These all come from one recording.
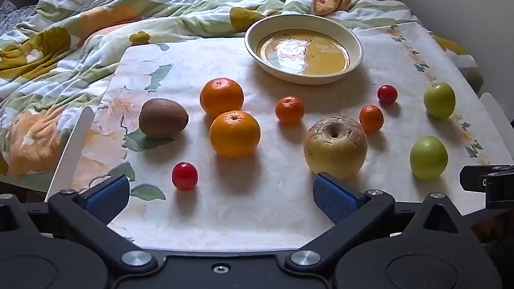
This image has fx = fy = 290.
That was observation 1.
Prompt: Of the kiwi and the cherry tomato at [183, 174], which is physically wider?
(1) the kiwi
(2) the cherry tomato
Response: (1)

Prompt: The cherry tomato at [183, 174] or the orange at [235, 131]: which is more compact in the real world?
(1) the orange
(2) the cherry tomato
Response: (2)

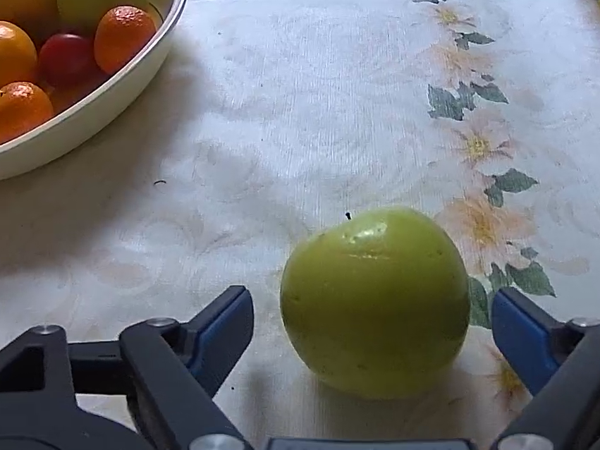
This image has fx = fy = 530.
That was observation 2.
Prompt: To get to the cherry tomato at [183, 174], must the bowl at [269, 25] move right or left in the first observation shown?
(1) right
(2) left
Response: (2)

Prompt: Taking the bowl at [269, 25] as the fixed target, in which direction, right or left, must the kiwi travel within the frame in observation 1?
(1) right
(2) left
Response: (1)

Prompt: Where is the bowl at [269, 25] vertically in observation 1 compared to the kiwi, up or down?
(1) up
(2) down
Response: (1)

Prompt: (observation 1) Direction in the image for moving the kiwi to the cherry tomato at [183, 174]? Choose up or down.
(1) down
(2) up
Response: (1)

